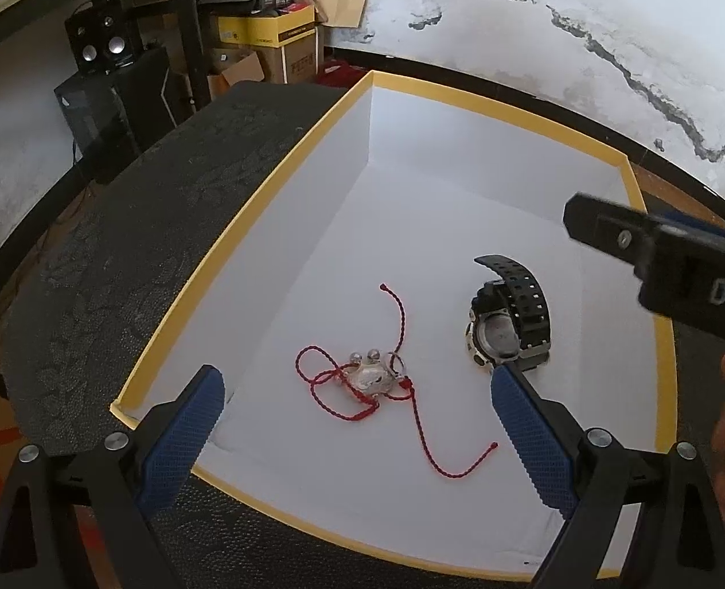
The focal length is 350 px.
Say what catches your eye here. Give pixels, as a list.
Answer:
- black watch [508, 322]

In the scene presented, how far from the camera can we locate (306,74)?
1209 millimetres

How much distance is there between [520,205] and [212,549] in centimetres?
38.1

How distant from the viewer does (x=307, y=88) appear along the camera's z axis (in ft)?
1.487

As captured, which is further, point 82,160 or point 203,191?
point 82,160

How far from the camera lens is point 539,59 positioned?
1.096m

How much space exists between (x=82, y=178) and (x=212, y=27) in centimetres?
73.8

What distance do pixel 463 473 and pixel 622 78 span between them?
1.657 meters

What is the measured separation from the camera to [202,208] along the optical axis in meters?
0.308

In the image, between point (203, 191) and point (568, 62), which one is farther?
point (568, 62)

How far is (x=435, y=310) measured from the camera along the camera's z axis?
26.0 cm

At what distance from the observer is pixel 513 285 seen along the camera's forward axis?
202mm

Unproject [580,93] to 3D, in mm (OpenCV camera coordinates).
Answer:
(967, -852, 1133)

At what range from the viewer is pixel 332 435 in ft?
0.683

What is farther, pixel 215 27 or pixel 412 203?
pixel 215 27

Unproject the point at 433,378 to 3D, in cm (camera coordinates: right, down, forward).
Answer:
(4.8, 5.8, 23.2)

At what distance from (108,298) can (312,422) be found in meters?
0.207

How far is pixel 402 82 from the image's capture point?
258mm
